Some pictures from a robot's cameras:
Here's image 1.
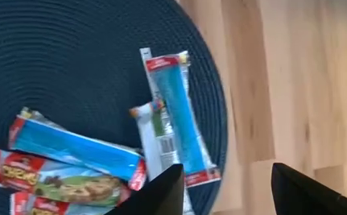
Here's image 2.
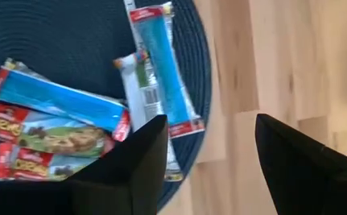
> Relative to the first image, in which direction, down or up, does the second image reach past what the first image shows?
down
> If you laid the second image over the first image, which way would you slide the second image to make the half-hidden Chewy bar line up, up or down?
down
